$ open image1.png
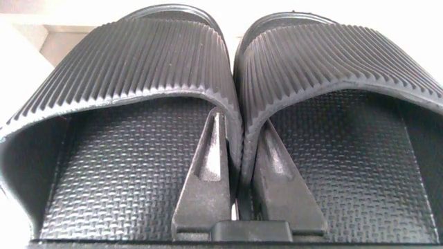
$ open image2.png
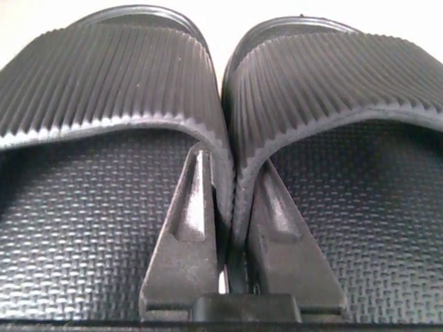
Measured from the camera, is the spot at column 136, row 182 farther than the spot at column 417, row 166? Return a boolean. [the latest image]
false
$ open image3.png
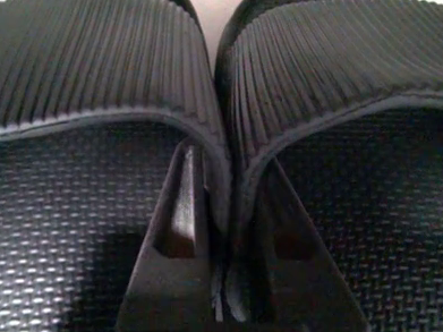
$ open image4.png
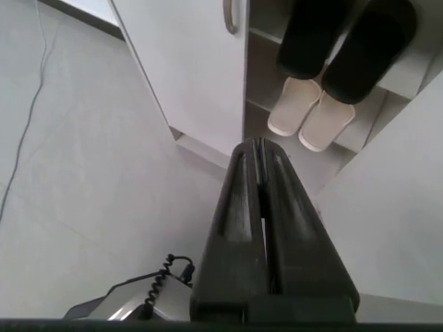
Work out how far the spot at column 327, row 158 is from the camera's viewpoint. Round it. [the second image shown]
approx. 18 cm
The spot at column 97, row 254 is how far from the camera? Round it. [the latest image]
approx. 95 cm
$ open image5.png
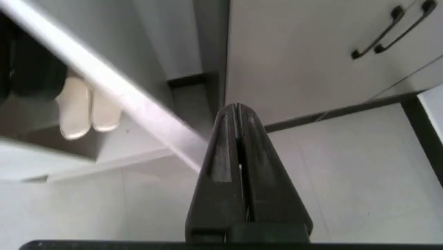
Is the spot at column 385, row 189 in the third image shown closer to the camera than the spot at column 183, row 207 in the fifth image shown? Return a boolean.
true
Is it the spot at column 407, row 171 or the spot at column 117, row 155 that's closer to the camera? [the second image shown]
the spot at column 117, row 155
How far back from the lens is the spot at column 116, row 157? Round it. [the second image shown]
approx. 16 cm
